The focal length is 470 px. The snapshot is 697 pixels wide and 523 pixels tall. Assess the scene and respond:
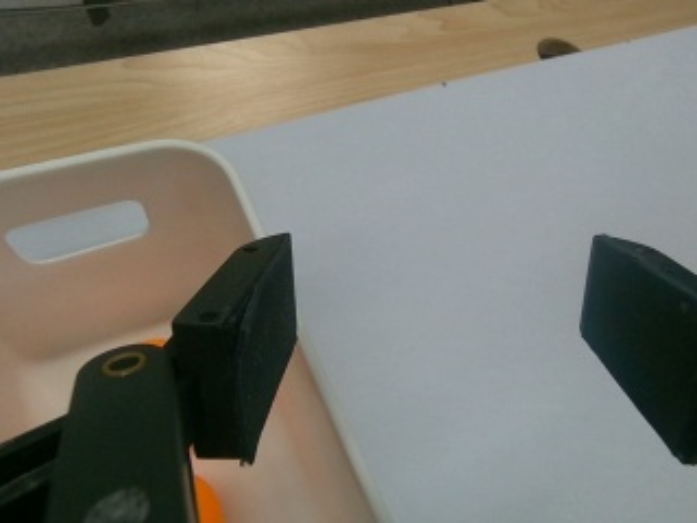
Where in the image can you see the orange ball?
(210, 504)

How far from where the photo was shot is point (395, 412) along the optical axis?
8.63 inches

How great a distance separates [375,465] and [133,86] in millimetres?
279

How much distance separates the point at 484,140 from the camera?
0.311 meters

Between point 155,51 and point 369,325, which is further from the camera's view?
point 155,51

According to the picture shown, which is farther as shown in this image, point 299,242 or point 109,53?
point 109,53

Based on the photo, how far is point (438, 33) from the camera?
0.395 metres

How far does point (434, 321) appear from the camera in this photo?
0.244 meters

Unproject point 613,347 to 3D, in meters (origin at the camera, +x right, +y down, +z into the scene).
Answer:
(0.053, 0.017, 0.091)

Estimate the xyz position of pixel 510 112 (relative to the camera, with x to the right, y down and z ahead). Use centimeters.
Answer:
(11.6, -10.7, 32.7)

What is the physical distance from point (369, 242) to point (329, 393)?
14.8 cm

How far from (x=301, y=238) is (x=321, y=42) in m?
0.191

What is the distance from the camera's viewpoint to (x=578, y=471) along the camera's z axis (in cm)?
21.4

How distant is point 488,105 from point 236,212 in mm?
237

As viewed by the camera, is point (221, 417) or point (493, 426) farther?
point (493, 426)

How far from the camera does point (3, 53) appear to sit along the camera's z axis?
1.242 meters

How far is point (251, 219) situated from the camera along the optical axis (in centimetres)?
14.4

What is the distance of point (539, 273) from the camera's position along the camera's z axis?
0.869ft
